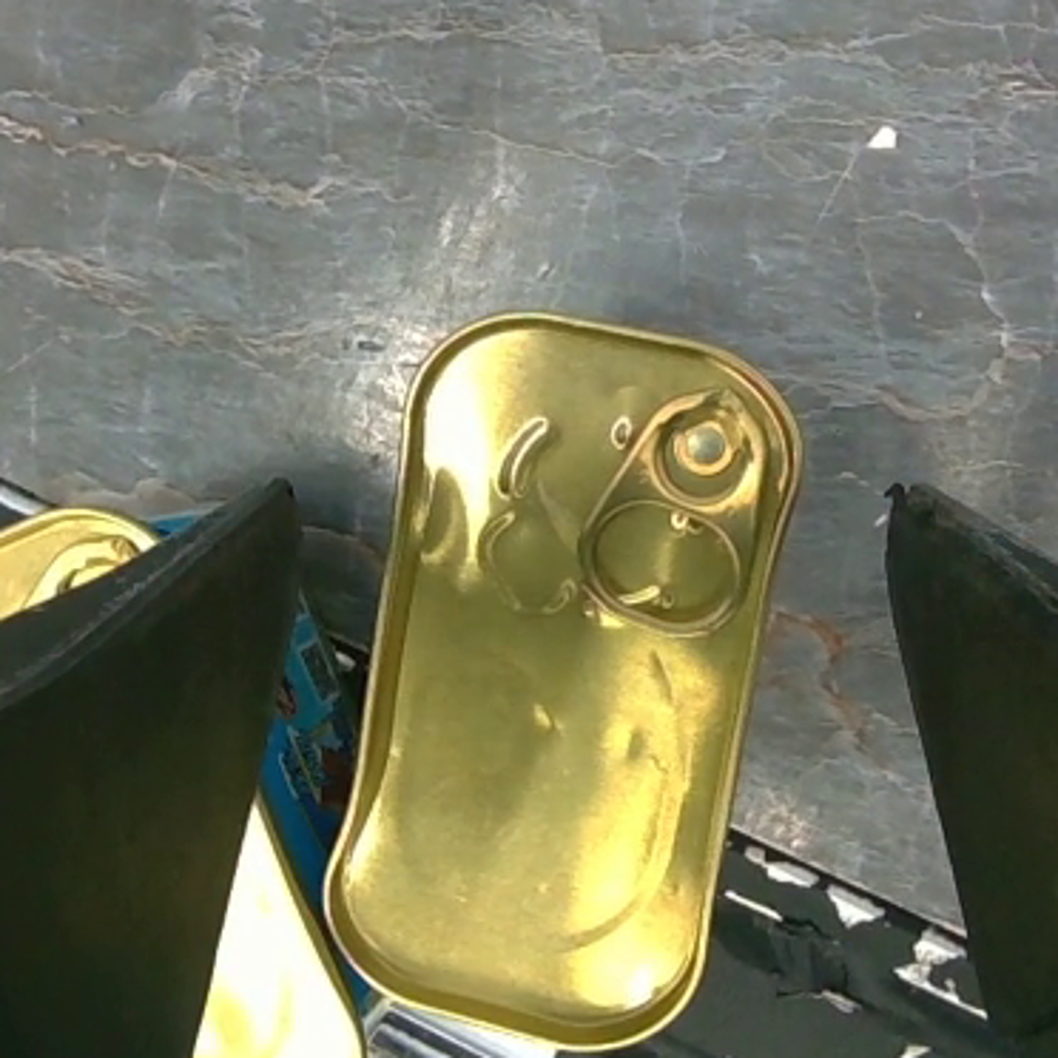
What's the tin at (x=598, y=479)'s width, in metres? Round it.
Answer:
0.05 metres
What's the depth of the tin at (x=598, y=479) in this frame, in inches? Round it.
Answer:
6 inches
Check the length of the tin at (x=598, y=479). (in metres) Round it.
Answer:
0.10 metres
